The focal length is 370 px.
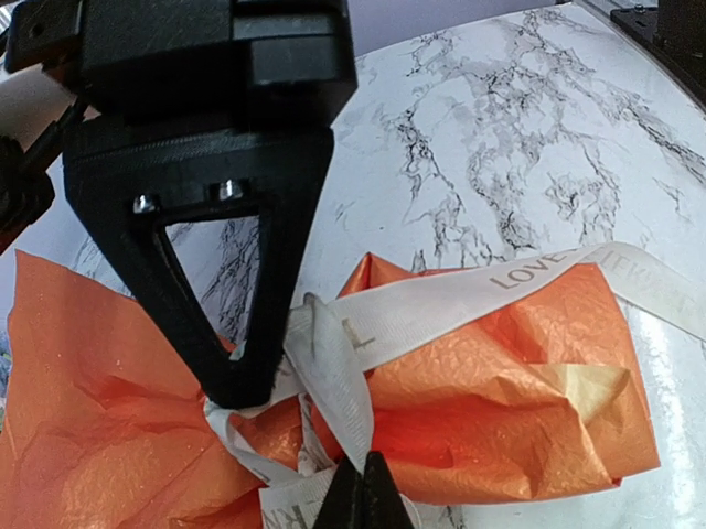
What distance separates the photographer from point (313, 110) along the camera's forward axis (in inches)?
2.68

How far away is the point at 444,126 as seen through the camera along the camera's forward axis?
0.805ft

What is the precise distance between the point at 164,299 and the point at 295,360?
0.039 m

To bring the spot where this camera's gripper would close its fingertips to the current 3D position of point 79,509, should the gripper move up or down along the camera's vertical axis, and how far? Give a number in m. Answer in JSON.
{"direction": "down", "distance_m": 0.073}

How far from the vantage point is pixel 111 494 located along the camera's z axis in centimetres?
13.8

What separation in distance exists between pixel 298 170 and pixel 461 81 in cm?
25.3

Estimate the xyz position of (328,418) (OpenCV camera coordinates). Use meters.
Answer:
(-0.008, 0.039, 0.095)

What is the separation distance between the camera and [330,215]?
24.1 centimetres

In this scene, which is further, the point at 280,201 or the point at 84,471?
the point at 84,471

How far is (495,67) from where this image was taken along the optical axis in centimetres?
26.5

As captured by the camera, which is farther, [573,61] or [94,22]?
[573,61]

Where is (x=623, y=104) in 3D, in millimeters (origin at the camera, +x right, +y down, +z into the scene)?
(179, -114, 191)

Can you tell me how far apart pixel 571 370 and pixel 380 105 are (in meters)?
0.269

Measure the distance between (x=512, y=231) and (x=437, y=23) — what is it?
0.321 metres

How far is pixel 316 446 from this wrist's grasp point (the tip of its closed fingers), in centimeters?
3.2

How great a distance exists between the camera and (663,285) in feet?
0.421

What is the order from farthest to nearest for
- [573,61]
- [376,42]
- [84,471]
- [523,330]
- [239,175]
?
[376,42] > [573,61] > [84,471] > [523,330] > [239,175]

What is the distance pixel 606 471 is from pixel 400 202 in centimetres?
17.9

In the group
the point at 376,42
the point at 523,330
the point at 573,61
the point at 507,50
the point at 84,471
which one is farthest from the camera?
the point at 376,42

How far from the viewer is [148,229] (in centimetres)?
8.1

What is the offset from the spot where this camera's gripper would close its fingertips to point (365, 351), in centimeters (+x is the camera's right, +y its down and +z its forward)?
(0.1, -3.1, 1.0)

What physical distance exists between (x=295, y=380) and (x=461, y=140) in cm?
19.3

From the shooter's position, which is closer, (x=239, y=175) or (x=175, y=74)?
(x=175, y=74)

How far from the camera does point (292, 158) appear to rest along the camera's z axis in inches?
3.12

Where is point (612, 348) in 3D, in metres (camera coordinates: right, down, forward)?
(0.076, 0.023, 0.093)

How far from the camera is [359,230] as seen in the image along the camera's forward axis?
0.223 meters

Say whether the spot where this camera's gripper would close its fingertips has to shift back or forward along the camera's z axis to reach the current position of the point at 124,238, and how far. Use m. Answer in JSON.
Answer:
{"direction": "back", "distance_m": 0.018}
